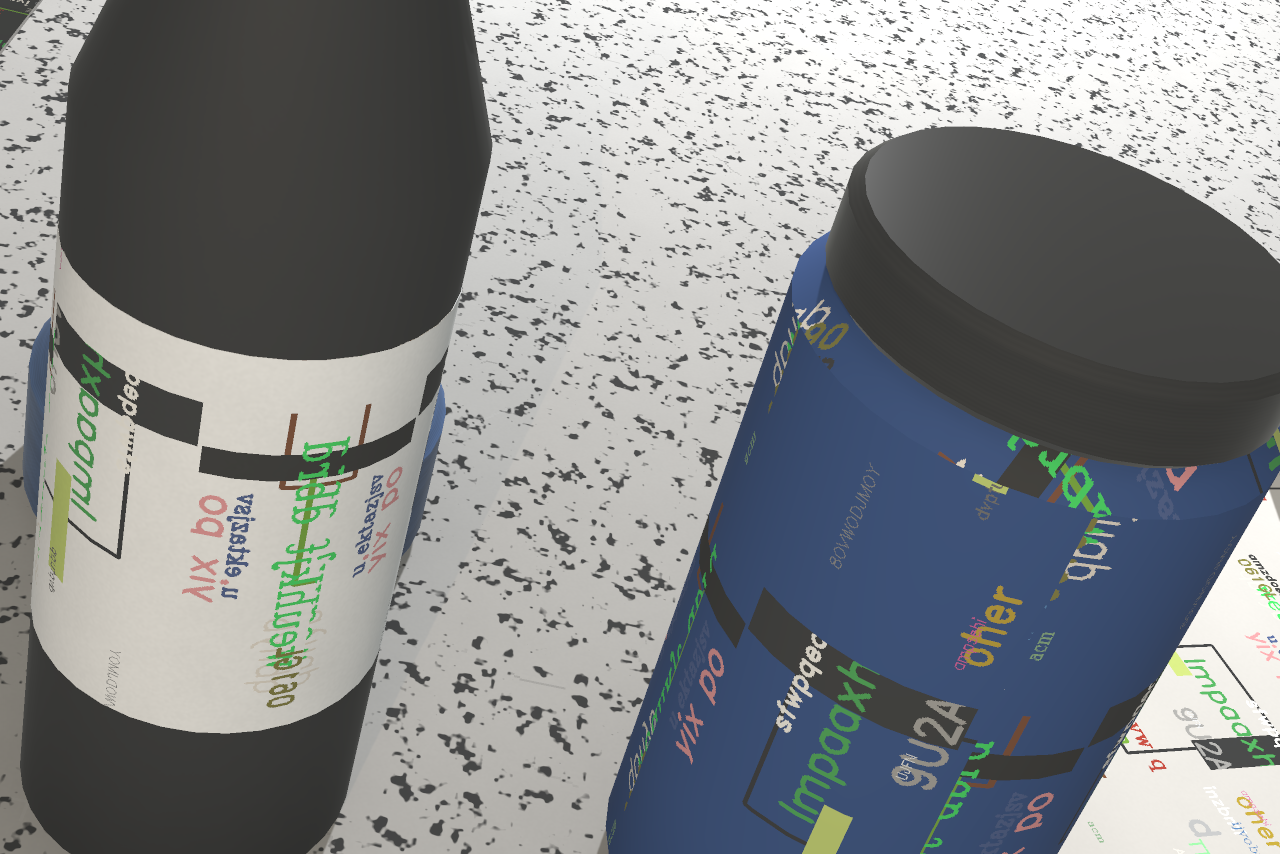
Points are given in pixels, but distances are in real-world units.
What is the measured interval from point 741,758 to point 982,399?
3.17 inches

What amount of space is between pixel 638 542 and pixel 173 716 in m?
0.154

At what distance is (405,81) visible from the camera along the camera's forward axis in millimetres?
236

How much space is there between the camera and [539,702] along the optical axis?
0.371m

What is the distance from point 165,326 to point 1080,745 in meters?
0.152

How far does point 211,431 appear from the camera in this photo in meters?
0.254

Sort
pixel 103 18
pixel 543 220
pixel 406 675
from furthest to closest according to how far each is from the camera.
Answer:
pixel 543 220, pixel 406 675, pixel 103 18

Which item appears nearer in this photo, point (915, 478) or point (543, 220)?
point (915, 478)

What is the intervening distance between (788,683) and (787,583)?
17 millimetres

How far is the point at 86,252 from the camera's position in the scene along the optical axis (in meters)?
0.248

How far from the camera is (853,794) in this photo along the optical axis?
282 millimetres

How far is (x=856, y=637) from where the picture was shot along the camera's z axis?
268mm

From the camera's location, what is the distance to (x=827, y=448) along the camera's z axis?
0.856 ft

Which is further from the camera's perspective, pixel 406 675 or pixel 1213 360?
pixel 406 675

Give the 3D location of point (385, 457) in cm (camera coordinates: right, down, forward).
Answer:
(-3.9, 0.5, 27.1)

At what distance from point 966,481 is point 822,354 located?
0.095 ft

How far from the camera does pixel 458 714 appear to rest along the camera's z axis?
362 mm

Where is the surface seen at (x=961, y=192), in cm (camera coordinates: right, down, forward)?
(4.8, -3.5, 27.0)

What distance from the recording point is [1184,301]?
25.9cm

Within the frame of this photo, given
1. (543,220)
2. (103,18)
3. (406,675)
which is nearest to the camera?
(103,18)

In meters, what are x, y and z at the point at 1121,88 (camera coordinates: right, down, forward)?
(0.198, -0.139, 0.736)

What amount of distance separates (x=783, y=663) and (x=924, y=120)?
417 mm
